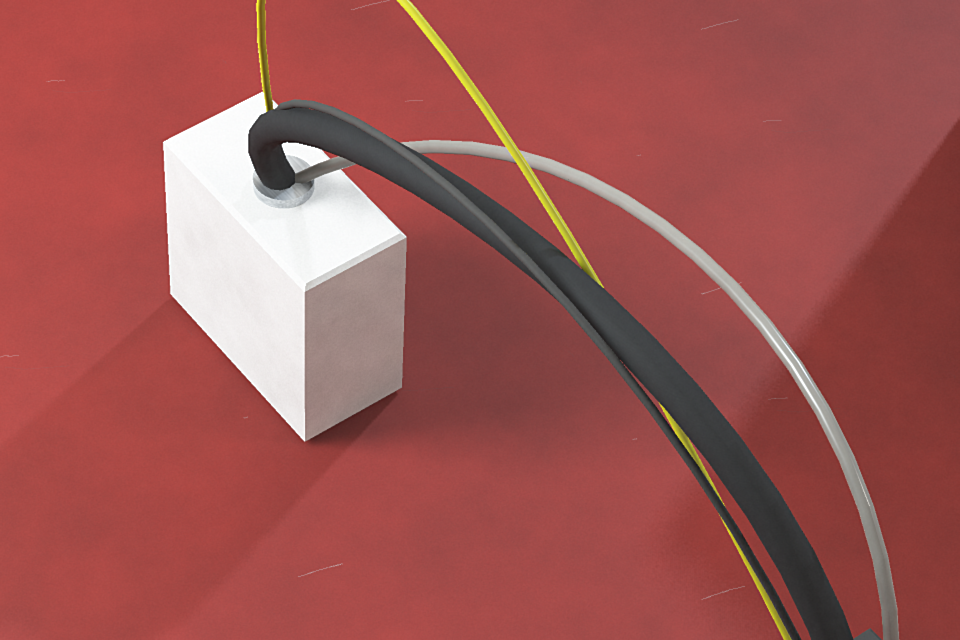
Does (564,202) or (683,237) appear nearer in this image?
(683,237)

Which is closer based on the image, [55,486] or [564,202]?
[55,486]

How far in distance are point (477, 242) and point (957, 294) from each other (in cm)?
21.1

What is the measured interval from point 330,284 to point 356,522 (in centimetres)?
10.6

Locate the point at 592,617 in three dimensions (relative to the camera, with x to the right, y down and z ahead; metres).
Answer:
(0.045, 0.120, 1.375)

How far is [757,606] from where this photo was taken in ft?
4.532

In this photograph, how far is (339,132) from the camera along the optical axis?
1.246 m

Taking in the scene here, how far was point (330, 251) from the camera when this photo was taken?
136.4 cm

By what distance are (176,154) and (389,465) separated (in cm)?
15.6

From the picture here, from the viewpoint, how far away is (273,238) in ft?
4.486

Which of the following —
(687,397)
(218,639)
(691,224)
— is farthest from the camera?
(691,224)

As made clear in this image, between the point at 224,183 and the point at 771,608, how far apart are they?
0.325 meters

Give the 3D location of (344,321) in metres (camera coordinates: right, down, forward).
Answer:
(-0.055, 0.001, 1.385)

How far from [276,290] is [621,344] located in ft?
0.900

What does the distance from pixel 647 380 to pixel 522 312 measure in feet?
1.150

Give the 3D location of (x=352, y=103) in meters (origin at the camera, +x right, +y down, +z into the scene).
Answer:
(-0.058, -0.099, 1.555)

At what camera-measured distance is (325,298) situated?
136.5 centimetres

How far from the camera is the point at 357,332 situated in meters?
1.396

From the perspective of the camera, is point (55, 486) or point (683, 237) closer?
point (683, 237)

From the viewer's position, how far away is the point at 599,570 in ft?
4.560

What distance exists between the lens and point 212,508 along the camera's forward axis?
55.24 inches

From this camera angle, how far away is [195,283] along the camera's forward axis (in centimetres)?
144.5

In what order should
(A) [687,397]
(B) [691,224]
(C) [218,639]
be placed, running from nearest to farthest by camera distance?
(A) [687,397] < (C) [218,639] < (B) [691,224]
